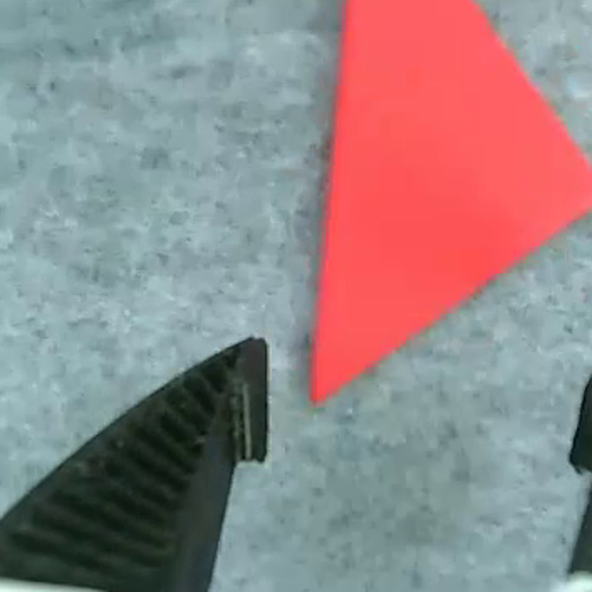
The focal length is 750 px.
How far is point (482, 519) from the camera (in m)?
0.166
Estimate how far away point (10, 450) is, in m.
0.161
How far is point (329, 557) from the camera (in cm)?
17.0
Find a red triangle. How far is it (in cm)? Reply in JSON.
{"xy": [456, 168], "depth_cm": 13.5}
